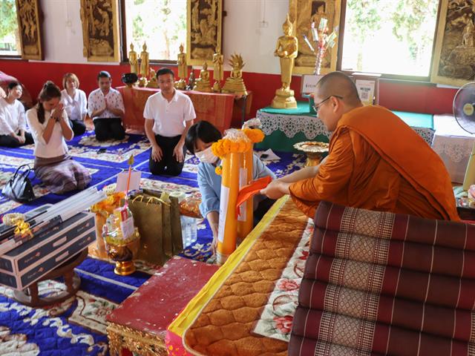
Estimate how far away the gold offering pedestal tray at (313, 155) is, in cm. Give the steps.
Opposite edges: (294, 148), (328, 148)
Physical size ≈ 34.0 cm
Size in pixels = 328 - 294 = 34 px
Focal length ≈ 430 px
Depth = focal length · physical size / size in pixels = 430 · 34.0 / 34 = 430.0 cm
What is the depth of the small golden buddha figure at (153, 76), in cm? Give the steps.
Opposite edges: (153, 69), (150, 87)
Physical size ≈ 28.4 cm
Size in pixels = √((153 - 150)² + (87 - 69)²) = 18 px
Depth = focal length · physical size / size in pixels = 430 · 28.4 / 18 = 678.4 cm
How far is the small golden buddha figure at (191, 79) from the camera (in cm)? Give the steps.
Opposite edges: (193, 69), (189, 90)
Physical size ≈ 31.6 cm
Size in pixels = √((193 - 189)² + (90 - 69)²) = 21 px
Depth = focal length · physical size / size in pixels = 430 · 31.6 / 21 = 647.0 cm
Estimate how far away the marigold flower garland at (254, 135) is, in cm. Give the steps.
Opposite edges: (244, 134), (264, 134)
Physical size ≈ 10.4 cm
Size in pixels = 264 - 244 = 20 px
Depth = focal length · physical size / size in pixels = 430 · 10.4 / 20 = 223.6 cm
